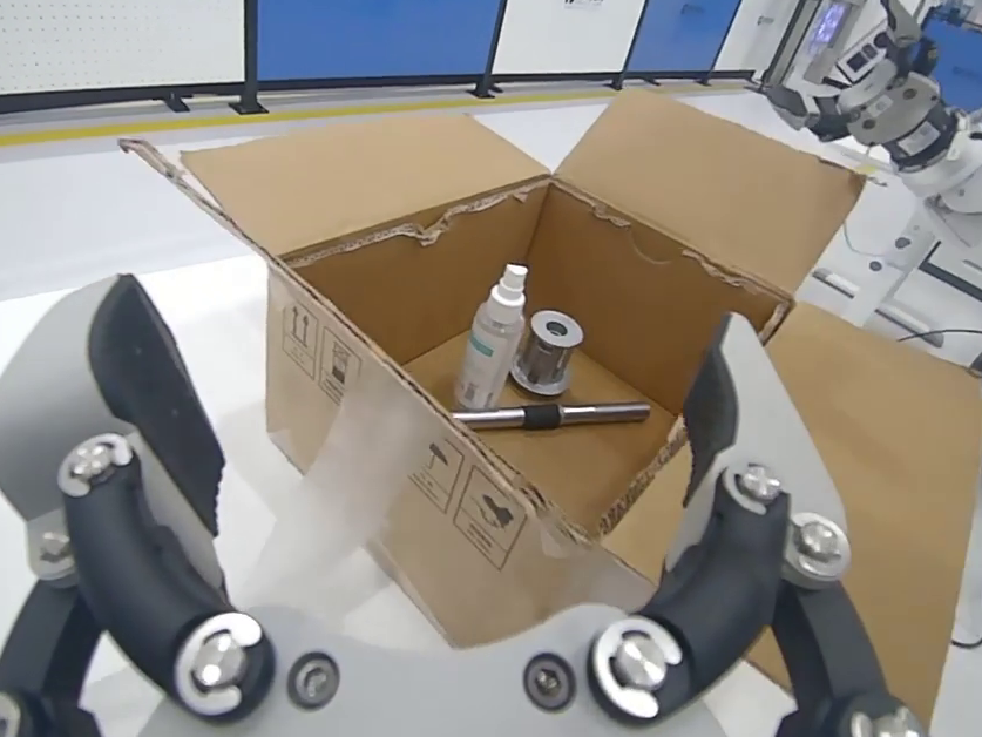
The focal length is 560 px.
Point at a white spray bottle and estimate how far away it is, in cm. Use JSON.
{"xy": [489, 336], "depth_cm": 44.2}
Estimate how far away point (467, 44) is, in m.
3.217
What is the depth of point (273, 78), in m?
2.615
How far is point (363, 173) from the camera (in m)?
0.446
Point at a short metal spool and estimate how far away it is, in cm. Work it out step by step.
Pixel: (552, 353)
Edges: (534, 394), (560, 312)
Span in pixels = sqrt((560 - 534)^2 + (394 - 312)^2) = 86 px
Actual span ≈ 7.7 cm
Depth = focal length * actual span / span in pixels = 560 * 7.7 / 86 = 50.1 cm
